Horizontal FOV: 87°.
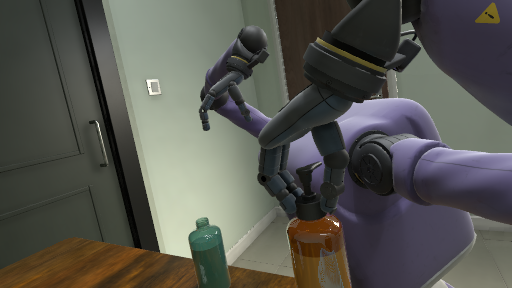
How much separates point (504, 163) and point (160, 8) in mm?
1731

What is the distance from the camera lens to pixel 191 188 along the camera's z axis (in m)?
1.687

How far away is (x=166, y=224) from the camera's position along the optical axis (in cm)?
149.8

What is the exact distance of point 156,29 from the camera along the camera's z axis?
153.9 cm

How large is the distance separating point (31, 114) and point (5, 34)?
0.962ft

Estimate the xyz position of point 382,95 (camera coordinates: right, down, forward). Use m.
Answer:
(0.944, -0.362, 2.007)

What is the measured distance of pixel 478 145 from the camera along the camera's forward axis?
1793mm

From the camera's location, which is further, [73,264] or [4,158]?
[4,158]

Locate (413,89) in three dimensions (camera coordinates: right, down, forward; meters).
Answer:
(1.115, -0.386, 1.904)

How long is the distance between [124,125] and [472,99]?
2115mm

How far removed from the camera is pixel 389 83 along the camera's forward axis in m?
1.958

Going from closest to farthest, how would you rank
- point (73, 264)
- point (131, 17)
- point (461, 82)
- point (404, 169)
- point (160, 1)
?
point (461, 82) → point (404, 169) → point (73, 264) → point (131, 17) → point (160, 1)

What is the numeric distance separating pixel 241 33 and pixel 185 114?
114.7cm

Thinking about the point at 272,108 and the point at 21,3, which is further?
the point at 272,108

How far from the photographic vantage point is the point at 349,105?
216 mm

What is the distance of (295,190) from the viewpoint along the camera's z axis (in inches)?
11.39

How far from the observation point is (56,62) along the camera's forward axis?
43.46 inches

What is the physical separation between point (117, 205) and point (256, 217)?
1.295 metres

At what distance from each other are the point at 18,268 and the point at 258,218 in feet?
5.836

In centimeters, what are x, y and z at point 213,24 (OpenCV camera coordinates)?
(-31.8, -89.5, 201.3)

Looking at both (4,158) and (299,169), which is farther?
(4,158)

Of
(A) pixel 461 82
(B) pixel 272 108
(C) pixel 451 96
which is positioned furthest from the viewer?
(B) pixel 272 108

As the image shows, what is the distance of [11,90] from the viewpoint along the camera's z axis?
3.204ft
